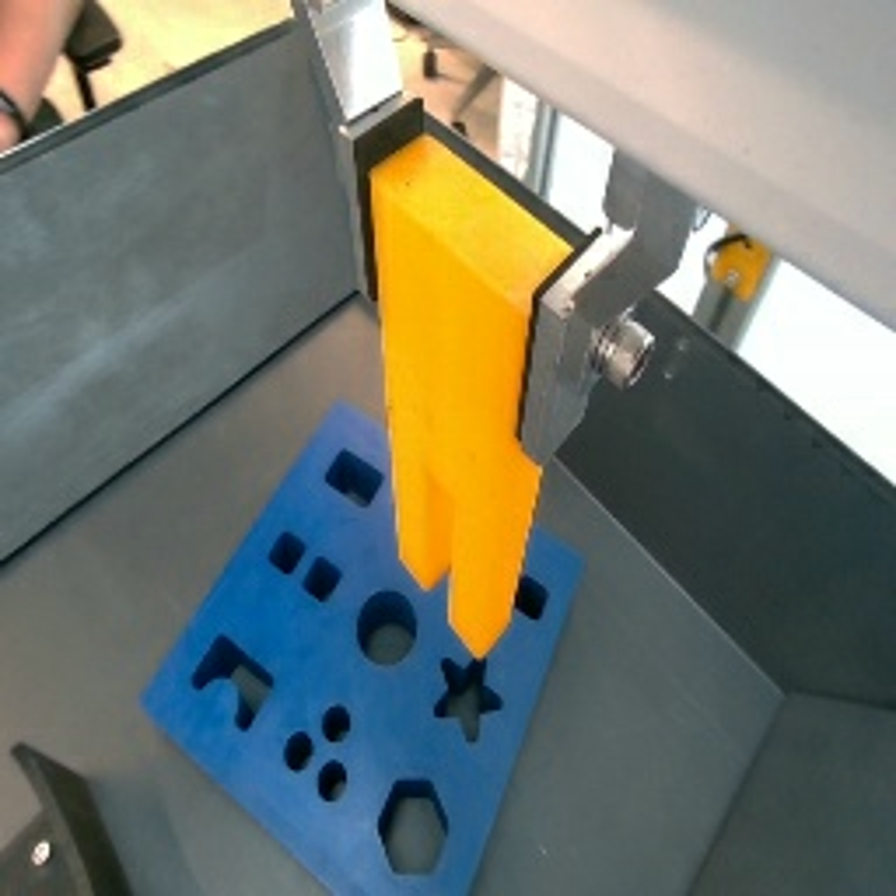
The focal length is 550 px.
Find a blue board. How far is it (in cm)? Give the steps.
Position in the image: (281, 596)
Opposite edges: (224, 574), (512, 760)
Size in the image = √((512 − 224)² + (760 − 574)²) = 343 px
True size ≈ 22.6 cm
Distance from the camera = focal length × true size / size in the image = 550 × 22.6 / 343 = 36.2 cm
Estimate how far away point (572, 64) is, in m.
0.075
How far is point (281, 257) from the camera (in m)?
0.556
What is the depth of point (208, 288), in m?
0.522
